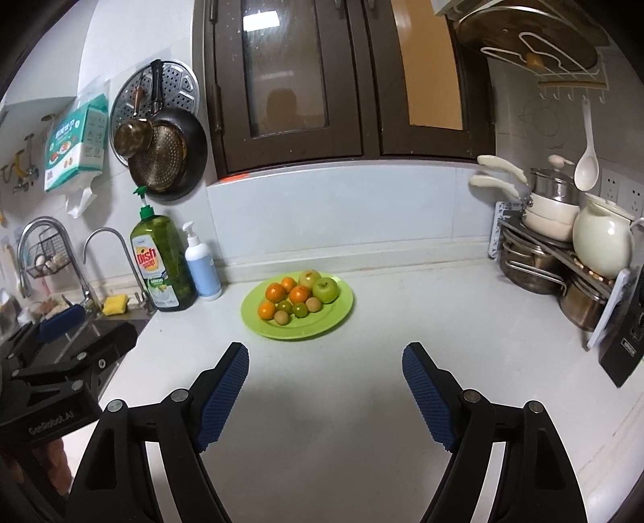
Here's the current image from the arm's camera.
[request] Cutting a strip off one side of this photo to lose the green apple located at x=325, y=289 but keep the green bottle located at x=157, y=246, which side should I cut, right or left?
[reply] right
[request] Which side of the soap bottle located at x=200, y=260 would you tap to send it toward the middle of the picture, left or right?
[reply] left
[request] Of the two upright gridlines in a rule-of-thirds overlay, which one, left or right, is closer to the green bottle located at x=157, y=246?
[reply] left
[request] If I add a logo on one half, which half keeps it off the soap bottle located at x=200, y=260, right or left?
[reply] right
